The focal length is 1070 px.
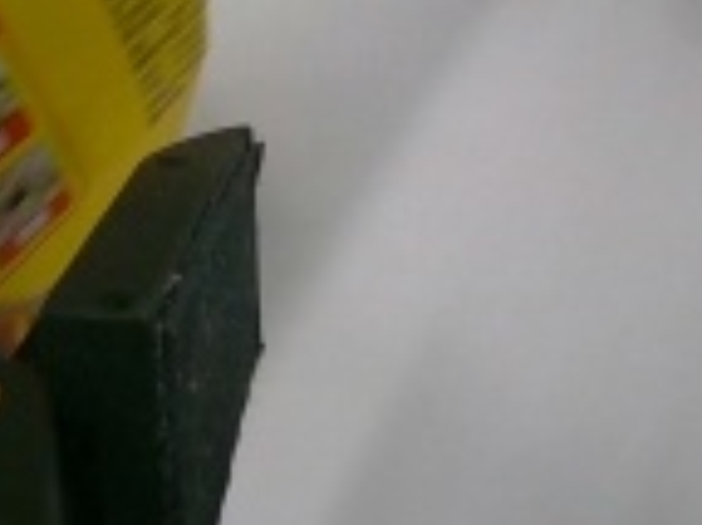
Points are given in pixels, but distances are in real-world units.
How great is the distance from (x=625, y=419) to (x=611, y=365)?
0.012 meters

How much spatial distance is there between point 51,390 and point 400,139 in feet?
0.577

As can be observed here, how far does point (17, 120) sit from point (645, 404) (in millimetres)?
148

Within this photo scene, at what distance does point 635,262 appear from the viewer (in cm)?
24.5

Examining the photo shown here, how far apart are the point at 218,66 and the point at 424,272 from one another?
0.067m

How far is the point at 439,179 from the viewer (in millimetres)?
242

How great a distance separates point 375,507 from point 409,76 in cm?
10.3

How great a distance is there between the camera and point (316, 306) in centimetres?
22.2

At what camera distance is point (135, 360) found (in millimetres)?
75

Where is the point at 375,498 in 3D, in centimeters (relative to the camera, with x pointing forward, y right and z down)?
(20.7, 0.5, 4.5)

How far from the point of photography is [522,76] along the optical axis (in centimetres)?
26.1

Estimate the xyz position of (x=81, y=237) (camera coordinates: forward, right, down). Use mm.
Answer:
(159, -39, -4)

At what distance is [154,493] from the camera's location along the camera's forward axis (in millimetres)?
78

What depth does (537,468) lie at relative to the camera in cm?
21.7

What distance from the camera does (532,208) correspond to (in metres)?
0.244

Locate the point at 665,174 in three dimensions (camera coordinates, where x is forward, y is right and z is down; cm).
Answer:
(25.8, 7.7, -2.2)

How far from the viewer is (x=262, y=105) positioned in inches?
9.44

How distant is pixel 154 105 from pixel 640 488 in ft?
0.421
